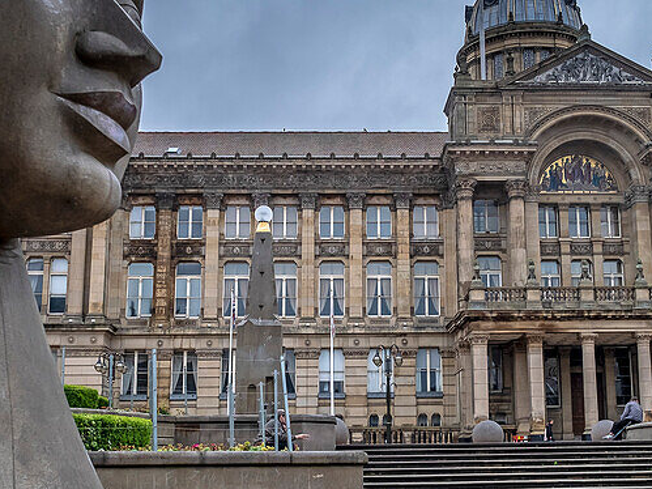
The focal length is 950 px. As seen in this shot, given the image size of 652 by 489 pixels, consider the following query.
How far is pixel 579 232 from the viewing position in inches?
1785

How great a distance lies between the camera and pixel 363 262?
4693 centimetres

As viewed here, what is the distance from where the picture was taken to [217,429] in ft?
64.9

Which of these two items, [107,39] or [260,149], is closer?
[107,39]

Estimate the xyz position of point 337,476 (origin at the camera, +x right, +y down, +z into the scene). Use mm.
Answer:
(115, 2186, 8931)

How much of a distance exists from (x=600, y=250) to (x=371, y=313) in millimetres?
11401

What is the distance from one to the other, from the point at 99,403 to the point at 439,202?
91.4 ft

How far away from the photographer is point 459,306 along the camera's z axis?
43556mm

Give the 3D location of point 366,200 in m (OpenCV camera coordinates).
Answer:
(2.05, -2.19, 47.54)

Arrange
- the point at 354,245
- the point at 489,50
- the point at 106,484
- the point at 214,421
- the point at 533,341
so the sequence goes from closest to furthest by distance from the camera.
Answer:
the point at 106,484 < the point at 214,421 < the point at 533,341 < the point at 354,245 < the point at 489,50

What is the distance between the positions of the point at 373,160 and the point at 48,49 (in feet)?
148

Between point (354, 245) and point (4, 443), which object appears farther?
point (354, 245)

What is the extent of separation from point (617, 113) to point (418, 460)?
98.5ft

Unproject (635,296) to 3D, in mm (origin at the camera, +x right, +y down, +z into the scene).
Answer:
(13085, 2183, 39606)

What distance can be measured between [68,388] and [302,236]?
26.6m

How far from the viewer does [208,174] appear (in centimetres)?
4741

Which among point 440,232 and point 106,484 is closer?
point 106,484

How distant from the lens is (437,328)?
45.5 meters

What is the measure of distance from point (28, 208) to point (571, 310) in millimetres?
38071

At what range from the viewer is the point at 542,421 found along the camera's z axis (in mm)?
37393

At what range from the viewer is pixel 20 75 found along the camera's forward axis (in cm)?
241

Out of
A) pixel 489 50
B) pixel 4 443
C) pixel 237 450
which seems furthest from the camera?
pixel 489 50

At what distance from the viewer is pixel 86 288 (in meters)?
45.7
